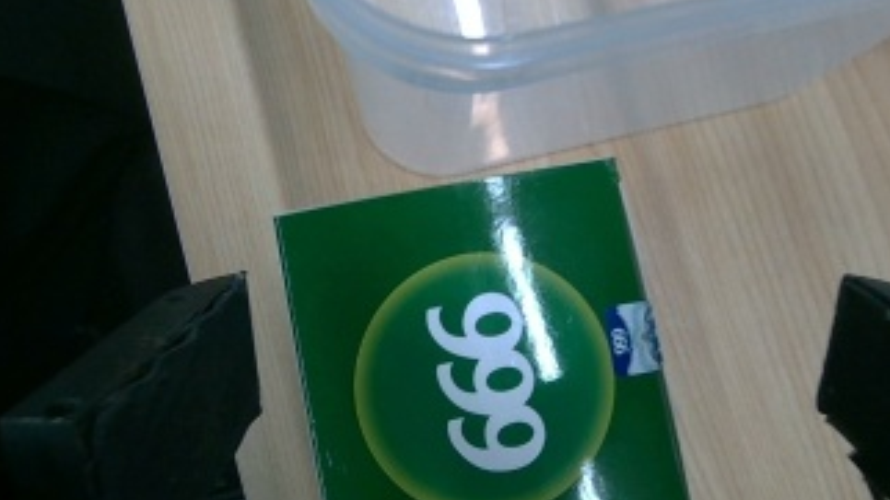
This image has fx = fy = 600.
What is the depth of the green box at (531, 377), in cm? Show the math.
Physical size ≈ 7.3 cm
Edge pixels: (311, 418), (656, 355)
Apparent size = √((656 − 311)² + (418 − 355)²) = 351 px
Depth = focal length × physical size / apparent size = 600 × 7.3 / 351 = 12.5 cm
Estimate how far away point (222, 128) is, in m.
0.204
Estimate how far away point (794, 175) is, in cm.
22.8
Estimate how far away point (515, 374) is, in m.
0.125
